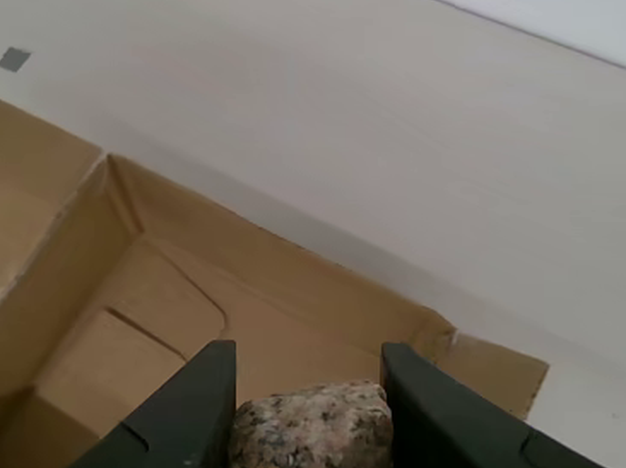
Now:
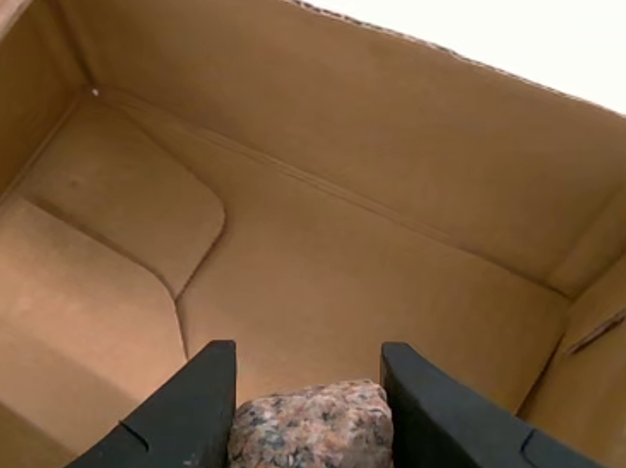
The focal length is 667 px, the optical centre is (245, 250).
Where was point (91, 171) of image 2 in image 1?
[142, 291]
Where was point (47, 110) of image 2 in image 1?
[115, 252]
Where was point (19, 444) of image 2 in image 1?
hidden
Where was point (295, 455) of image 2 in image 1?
moved
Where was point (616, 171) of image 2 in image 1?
[417, 324]
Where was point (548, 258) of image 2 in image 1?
hidden
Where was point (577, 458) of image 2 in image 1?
on the gripper
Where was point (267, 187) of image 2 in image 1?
[249, 305]
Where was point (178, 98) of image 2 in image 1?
[197, 250]
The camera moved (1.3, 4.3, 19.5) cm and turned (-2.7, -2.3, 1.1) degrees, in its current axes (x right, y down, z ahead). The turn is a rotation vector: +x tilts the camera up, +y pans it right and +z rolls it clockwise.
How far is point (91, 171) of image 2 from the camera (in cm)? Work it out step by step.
Match in image 1: (142, 291)
Lens distortion: small
Corrected for the turn = (142, 291) rotated by (2.7, 2.3, -1.1) degrees = (170, 261)
Parallax in y = 261 − 171 = 90 px
Pixels from centre = 261 − 250 = 11 px
Depth = (focal length × move down − pixels from centre × move ahead) ÷ parallax = (667 × 4.3 − 11 × 19.5) ÷ 90 = (2868.1 − 214.5) ÷ 90 = 2653.6 ÷ 90 = 29.5 cm
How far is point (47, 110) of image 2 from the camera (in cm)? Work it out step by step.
Match in image 1: (115, 252)
Lens distortion: small
Corrected for the turn = (115, 252) rotated by (2.7, 2.3, -1.1) degrees = (142, 223)
Parallax in y = 223 − 110 = 113 px
Pixels from centre = 223 − 250 = -27 px
Depth = (focal length × move down − pixels from centre × move ahead) ÷ parallax = (667 × 4.3 − (-27) × 19.5) ÷ 113 = (2868.1 − (-526.5)) ÷ 113 = 3394.6 ÷ 113 = 30.0 cm
